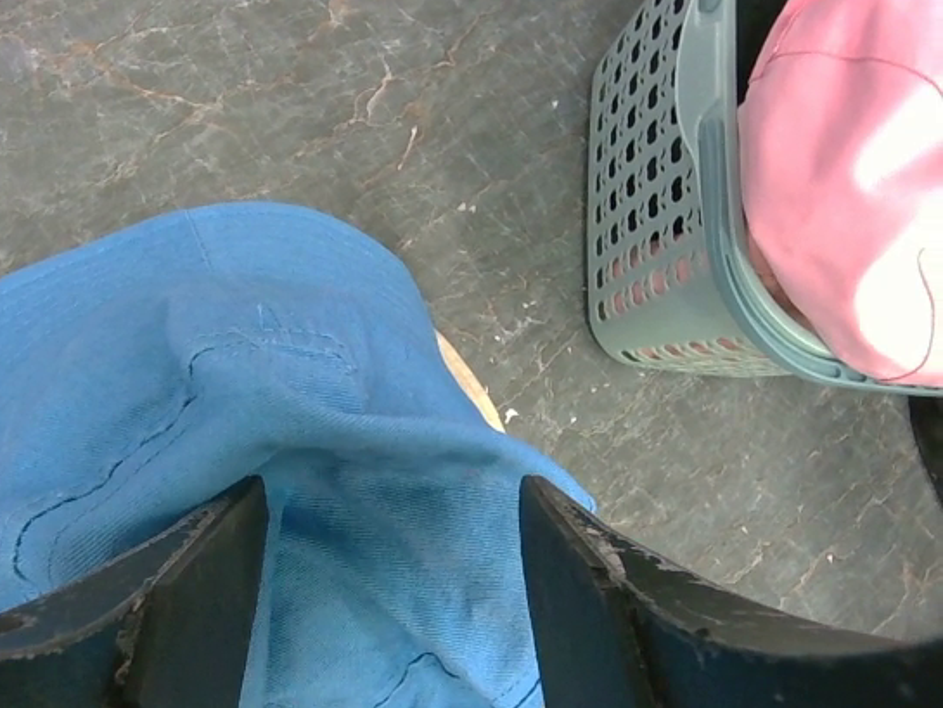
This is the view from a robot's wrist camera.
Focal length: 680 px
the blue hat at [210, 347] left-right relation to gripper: Left
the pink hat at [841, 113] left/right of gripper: Right
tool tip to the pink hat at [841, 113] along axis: 6 in
